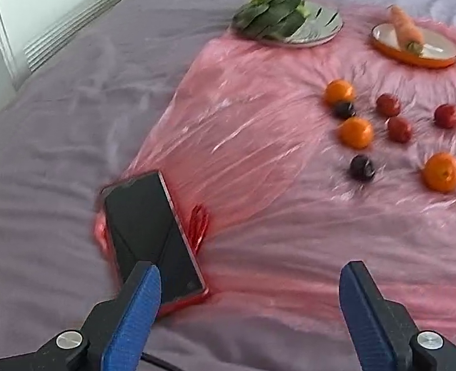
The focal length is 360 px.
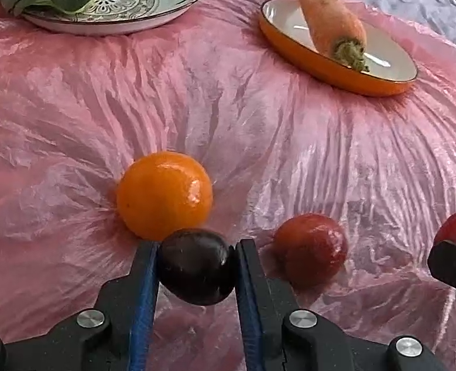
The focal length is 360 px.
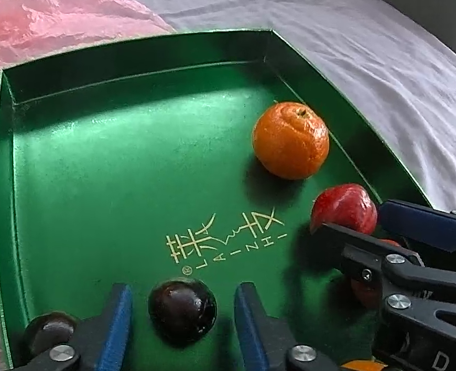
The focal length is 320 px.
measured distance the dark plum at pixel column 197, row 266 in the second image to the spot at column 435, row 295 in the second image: 137 mm
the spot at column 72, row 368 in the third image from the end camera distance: 69 mm
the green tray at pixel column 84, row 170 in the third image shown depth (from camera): 167 mm
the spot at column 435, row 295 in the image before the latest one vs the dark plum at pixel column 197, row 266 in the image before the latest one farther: the spot at column 435, row 295 in the image before the latest one
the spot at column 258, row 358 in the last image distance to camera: 78 mm
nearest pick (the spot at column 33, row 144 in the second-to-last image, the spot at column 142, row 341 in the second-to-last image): the spot at column 142, row 341 in the second-to-last image
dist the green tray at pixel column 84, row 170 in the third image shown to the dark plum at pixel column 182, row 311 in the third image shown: 101 mm
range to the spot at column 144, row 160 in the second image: 144 mm
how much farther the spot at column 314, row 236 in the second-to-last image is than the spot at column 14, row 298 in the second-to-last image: 42 mm
